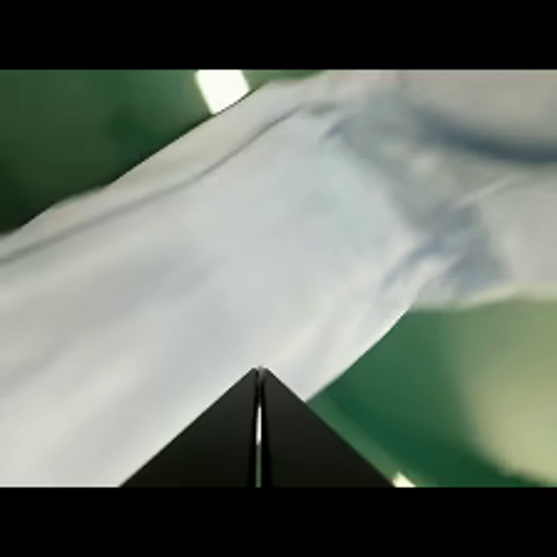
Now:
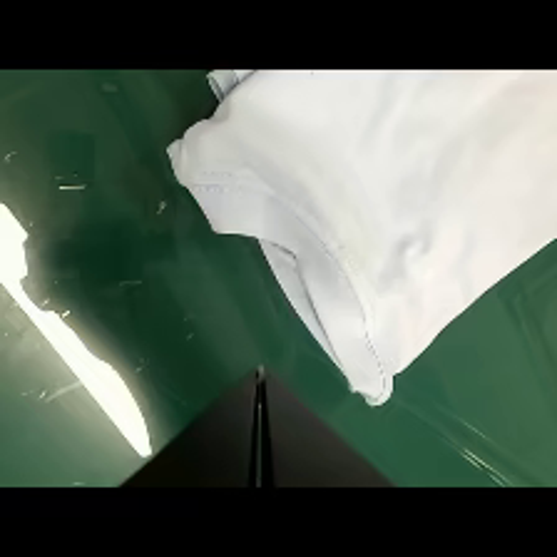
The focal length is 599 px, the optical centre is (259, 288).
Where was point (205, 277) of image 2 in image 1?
out of view
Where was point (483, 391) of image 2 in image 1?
out of view
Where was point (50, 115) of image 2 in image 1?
out of view
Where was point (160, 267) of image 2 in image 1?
out of view
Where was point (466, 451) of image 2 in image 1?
out of view
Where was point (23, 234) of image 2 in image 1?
out of view
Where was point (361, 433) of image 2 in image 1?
out of view
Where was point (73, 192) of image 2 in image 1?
out of view
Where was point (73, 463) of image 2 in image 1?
out of view
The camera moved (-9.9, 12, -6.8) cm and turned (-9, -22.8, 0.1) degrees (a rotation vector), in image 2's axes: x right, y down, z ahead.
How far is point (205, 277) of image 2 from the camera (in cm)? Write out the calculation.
Same point in image 1: out of view, so can't triangulate
Depth by eye ≈ 33.9 cm
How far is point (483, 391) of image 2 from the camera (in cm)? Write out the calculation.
Same point in image 1: out of view, so can't triangulate
Depth by eye ≈ 40.8 cm
